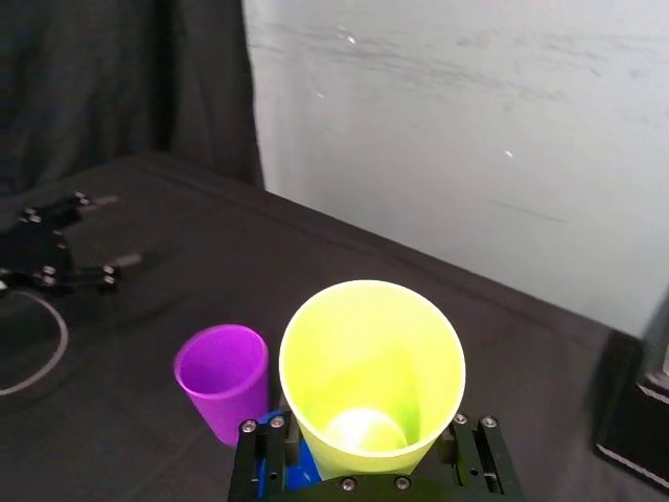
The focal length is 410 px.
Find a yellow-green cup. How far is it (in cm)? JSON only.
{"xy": [372, 360], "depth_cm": 17.3}
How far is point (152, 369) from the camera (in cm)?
38.8
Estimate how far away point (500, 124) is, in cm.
64.3
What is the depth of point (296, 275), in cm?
49.6
